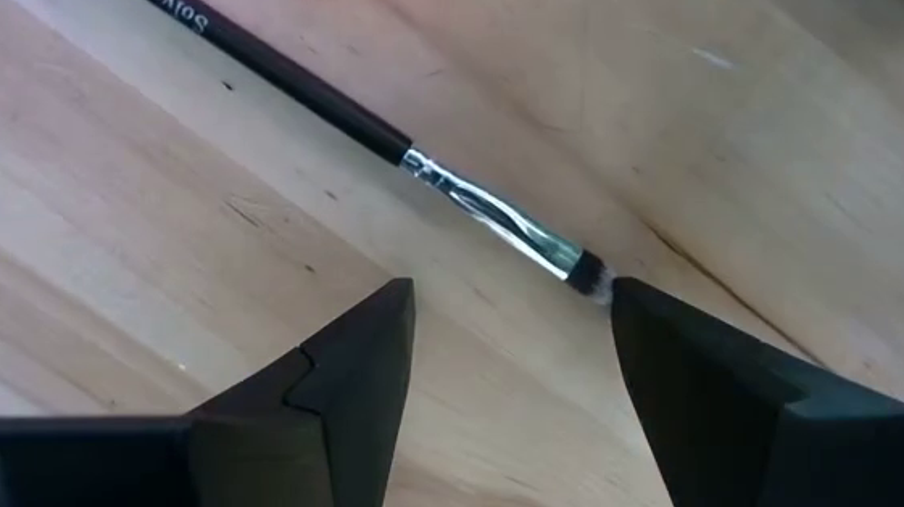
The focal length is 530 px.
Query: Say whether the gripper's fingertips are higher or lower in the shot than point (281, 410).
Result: Higher.
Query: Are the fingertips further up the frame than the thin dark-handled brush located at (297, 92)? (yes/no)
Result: No.
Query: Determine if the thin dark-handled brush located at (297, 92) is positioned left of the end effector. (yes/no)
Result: Yes
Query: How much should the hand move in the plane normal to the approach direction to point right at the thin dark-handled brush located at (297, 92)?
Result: Left: 0.045m, up: 0.043m.
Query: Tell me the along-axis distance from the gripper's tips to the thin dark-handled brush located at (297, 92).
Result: Approx. 0.009m.
